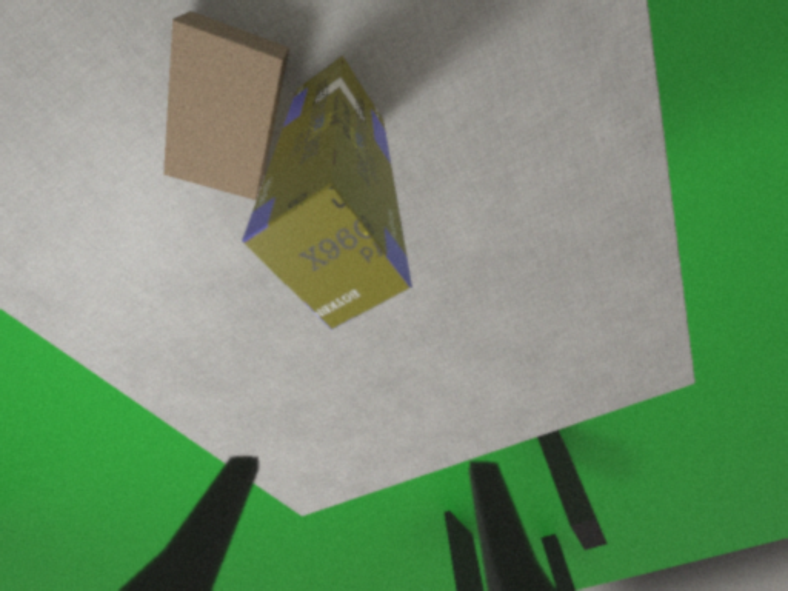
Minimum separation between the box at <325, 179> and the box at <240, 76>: 0.5in
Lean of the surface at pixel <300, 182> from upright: 0°
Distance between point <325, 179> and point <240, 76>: 8.0in
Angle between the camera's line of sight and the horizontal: 51°
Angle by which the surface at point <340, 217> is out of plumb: 90°
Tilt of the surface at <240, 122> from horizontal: 0°
